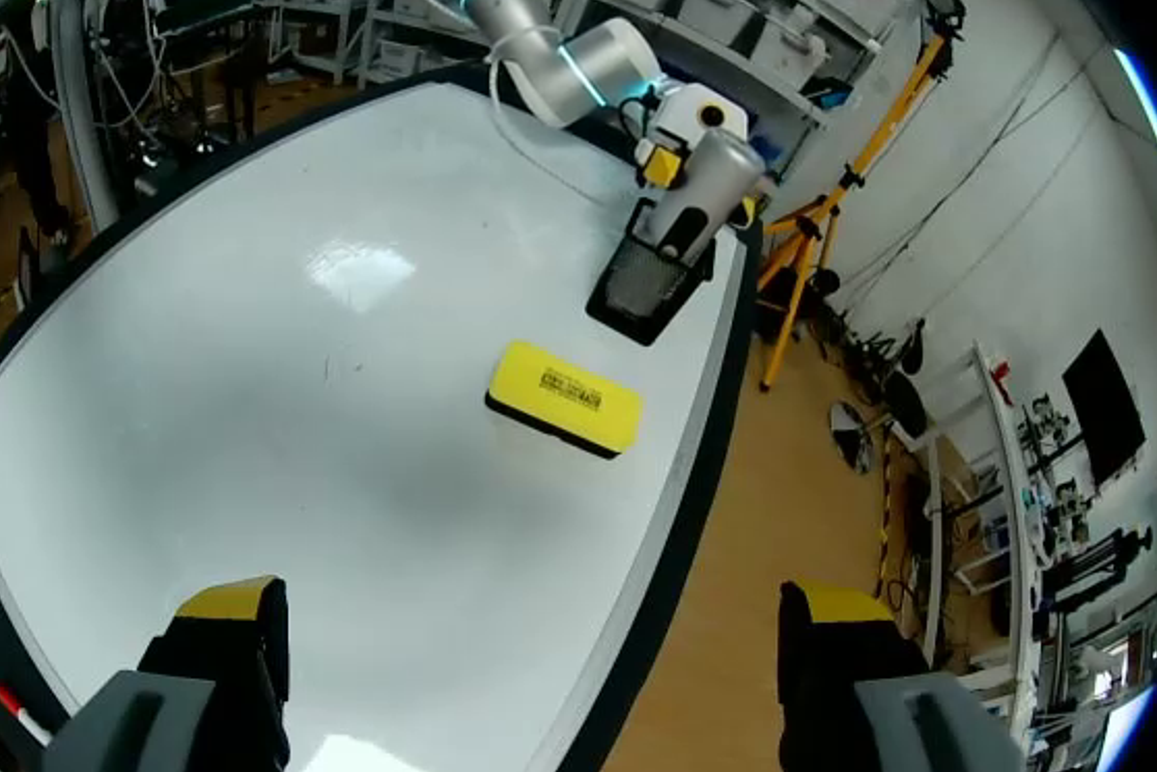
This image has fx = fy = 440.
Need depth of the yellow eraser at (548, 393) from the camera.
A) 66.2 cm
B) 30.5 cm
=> B)
